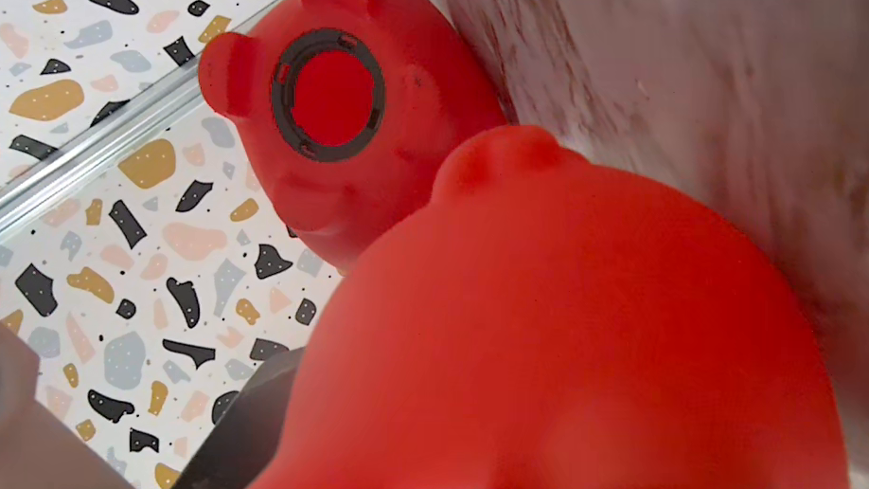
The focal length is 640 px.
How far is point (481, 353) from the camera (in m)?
0.091
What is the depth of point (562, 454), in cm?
8.4
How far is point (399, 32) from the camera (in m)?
0.231
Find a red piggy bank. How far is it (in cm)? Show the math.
Pixel: (352, 89)
Endpoints: (256, 176), (441, 15)
Size in pixels = √((441 − 256)² + (176 − 15)²) = 245 px
Physical size ≈ 9.1 cm
Depth = focal length × physical size / size in pixels = 640 × 9.1 / 245 = 23.8 cm
